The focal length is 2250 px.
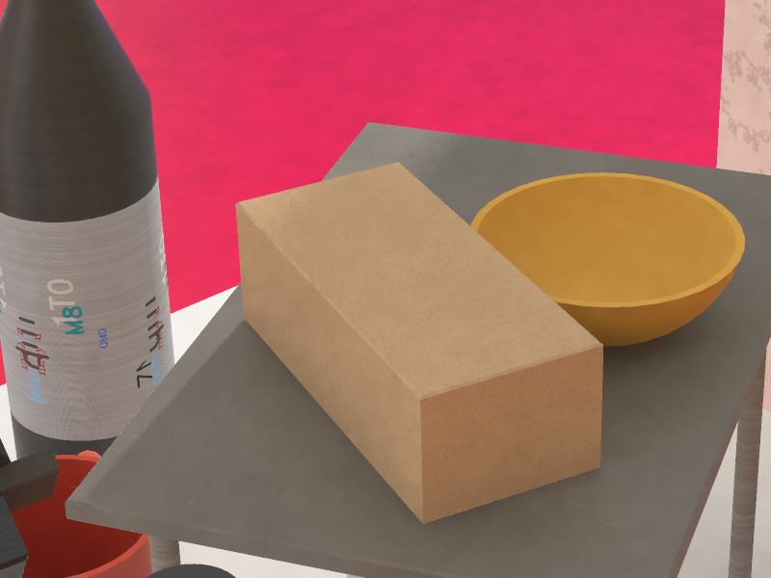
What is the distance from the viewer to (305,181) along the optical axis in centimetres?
330.0

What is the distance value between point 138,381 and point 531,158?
0.21 metres

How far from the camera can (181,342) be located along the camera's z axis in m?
1.14

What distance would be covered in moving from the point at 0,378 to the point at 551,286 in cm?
212.3

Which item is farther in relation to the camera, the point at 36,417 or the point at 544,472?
the point at 36,417

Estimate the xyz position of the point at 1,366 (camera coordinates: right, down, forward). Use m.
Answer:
(-0.492, 0.099, 2.885)

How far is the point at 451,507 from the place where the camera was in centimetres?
69.9

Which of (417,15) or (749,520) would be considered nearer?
(749,520)

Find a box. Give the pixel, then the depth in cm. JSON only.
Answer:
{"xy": [420, 340], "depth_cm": 70.1}

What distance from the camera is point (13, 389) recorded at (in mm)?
1001

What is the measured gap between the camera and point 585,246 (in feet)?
2.71

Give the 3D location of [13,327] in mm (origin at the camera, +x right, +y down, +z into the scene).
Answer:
(-162, 17, 977)

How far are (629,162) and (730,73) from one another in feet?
1.68

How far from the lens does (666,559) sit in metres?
0.68

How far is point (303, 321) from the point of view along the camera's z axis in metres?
0.75

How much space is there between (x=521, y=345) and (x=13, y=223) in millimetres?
321

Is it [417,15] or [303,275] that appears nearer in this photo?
[303,275]

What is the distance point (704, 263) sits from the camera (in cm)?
80.3
